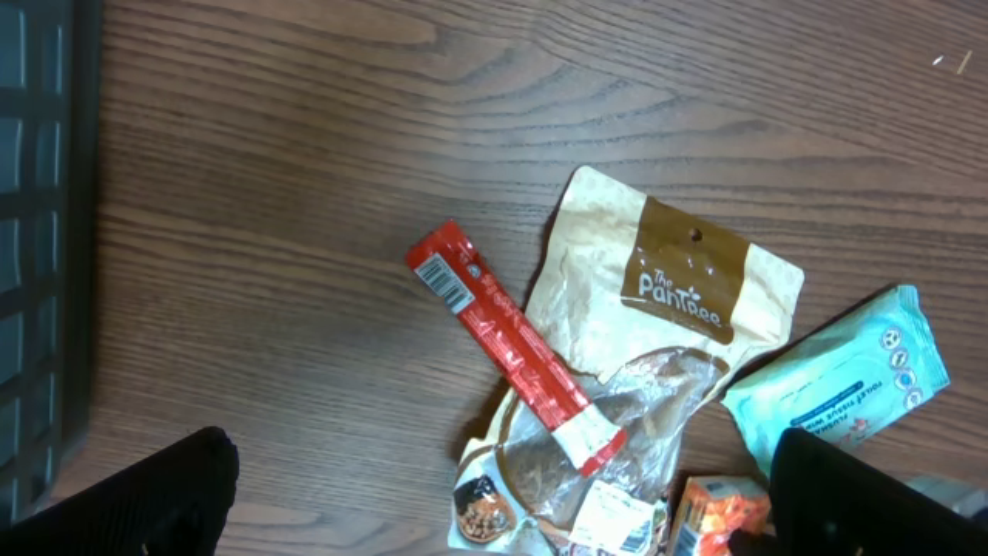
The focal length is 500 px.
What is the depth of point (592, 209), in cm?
26.7
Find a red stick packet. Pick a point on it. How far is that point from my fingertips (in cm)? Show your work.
Where the fingertips would meet: pixel (491, 456), depth ≈ 9.5 cm
Red stick packet: pixel (443, 260), depth ≈ 26.4 cm
Forward = object depth − fingertip depth = 26.4 − 9.5 = 16.9 cm
Right of the fingertips ≈ -2.7 cm
Down from the fingertips ≈ -4.4 cm
Straight-line distance = √(forward² + right² + down²) = √(16.9² + (-2.7)² + (-4.4)²) = 17.7 cm
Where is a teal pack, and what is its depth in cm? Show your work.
Pixel: (862, 371)
Edge pixels: (746, 441), (931, 333)
Size in pixels = √((931 − 746)² + (441 − 333)²) = 214 px
Actual size ≈ 12.8 cm
Distance = focal length × actual size / size in pixels = 500 × 12.8 / 214 = 29.9 cm
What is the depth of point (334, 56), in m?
0.241
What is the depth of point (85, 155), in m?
0.225
